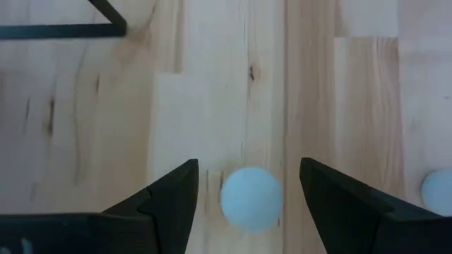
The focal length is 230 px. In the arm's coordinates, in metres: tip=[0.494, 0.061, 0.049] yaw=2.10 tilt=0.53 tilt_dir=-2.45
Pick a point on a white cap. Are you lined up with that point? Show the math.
White cap: pixel (252, 197)
Spot straight below the gripper: (249, 169)
Offset right in the image ~ 0.001 m
Offset up in the image ~ -0.012 m
Image right, in the arm's axes = (cos(yaw), sin(yaw)) = (cos(2.10), sin(2.10)) = (-0.505, 0.863)
Image up, in the arm's axes = (-sin(yaw), cos(yaw)) = (-0.863, -0.505)
Move = offset right * image right + offset up * image up = 0.001 * (-0.505, 0.863) + (-0.012) * (-0.863, -0.505) = (0.010, 0.007) m
Target = tip + move = (0.494, 0.061) + (0.010, 0.007) = (0.504, 0.068) m
Distance to move = sqrt(0.010**2 + 0.007**2) = 0.012 m
Lined up (within 0.02 m)? 0.012 < 0.02, so yes
